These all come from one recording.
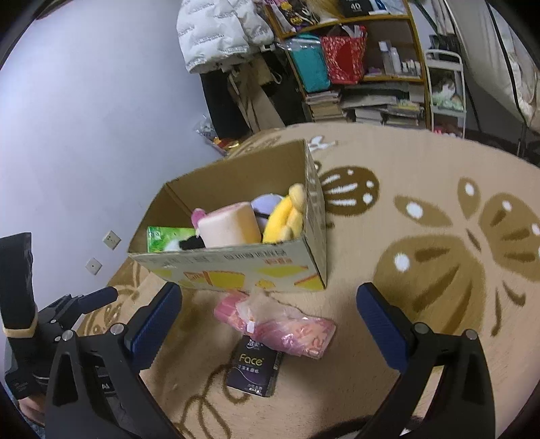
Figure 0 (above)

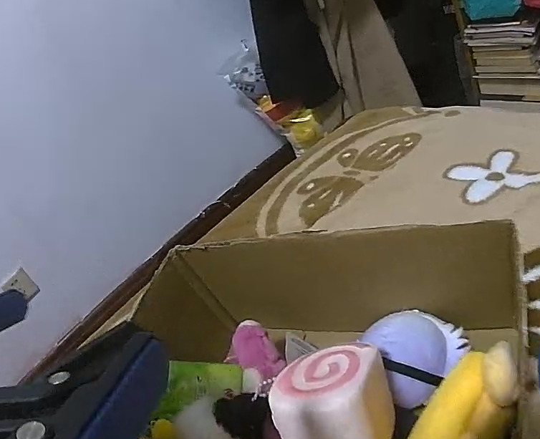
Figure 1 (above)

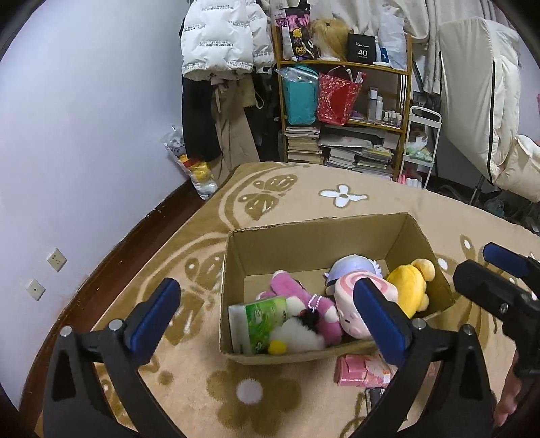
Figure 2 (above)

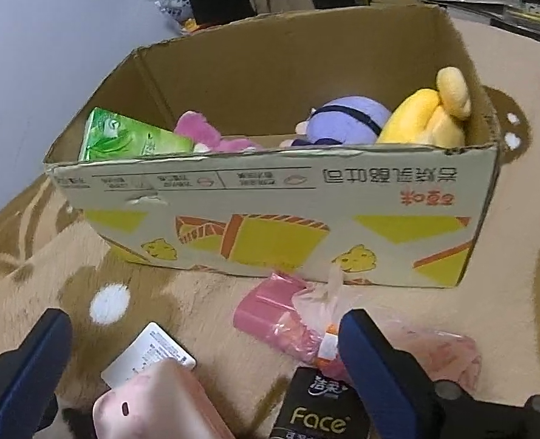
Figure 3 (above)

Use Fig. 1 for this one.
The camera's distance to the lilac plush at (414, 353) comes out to 24 centimeters.
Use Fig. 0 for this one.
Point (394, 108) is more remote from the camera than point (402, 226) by 56 centimeters.
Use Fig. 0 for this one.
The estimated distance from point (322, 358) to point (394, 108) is 111 centimeters.
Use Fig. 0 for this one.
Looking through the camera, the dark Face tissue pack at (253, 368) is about 17 centimeters away.
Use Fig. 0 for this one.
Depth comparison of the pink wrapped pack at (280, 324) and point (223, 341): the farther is point (223, 341).
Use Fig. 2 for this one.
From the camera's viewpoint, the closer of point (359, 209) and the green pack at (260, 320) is the green pack at (260, 320).
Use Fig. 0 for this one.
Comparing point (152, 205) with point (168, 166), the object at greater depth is point (168, 166).
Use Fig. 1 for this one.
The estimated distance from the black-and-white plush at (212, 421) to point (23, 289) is 108 centimeters.
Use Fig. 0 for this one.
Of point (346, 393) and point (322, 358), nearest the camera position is point (346, 393).
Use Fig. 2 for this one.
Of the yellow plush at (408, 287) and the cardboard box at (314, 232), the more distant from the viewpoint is the cardboard box.
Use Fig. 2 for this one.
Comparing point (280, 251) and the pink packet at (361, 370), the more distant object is point (280, 251).
